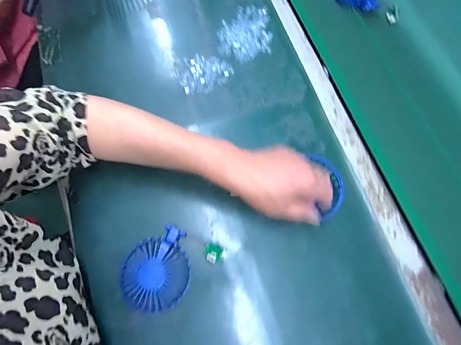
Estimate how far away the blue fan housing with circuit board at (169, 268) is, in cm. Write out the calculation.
Endpoints: (141, 311), (212, 242)
Actual size ≈ 12.4 cm
Apparent size = √((212 - 141)² + (311 - 242)²) = 99 px
Focal length ≈ 300 px
Depth = focal length × actual size / apparent size = 300 × 12.4 / 99 = 37.6 cm
